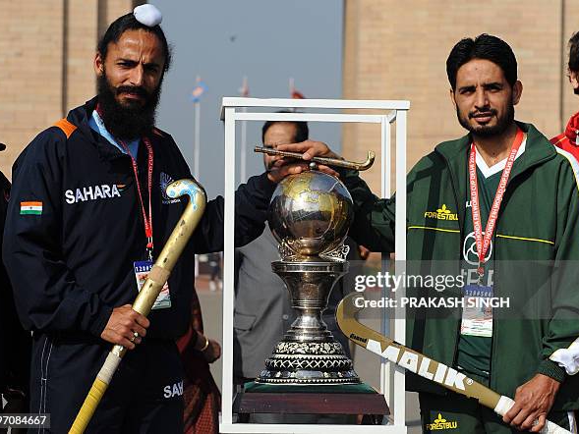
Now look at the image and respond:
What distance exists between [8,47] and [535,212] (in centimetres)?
1476

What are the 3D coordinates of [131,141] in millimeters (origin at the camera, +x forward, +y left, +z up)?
(4250, 555, 264)

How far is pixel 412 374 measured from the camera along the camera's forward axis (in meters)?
4.21

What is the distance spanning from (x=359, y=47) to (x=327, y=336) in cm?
1442

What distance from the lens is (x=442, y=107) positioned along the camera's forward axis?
701 inches

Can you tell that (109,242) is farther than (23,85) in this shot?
No

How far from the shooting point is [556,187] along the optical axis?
416 centimetres

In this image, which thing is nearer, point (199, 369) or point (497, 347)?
point (497, 347)

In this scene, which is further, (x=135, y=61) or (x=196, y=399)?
(x=196, y=399)

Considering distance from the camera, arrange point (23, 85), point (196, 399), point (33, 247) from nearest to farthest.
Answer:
point (33, 247) < point (196, 399) < point (23, 85)

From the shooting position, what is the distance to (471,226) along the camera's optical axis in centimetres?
424

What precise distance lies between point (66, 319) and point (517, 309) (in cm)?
152

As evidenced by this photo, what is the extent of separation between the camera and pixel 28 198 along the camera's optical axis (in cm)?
399

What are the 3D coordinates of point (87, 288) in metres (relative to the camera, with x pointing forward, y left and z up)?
(4.04, 0.67, -0.24)

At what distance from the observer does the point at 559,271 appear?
413 cm

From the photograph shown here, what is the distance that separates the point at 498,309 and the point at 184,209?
1140mm

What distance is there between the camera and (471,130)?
4.26 metres

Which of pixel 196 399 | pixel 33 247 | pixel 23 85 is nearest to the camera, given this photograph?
pixel 33 247

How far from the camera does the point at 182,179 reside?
415cm

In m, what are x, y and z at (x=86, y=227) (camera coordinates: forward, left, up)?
(4.04, 0.68, -0.03)

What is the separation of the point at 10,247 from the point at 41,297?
0.20m

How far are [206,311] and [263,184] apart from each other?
14287 mm

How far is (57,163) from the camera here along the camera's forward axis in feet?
13.3
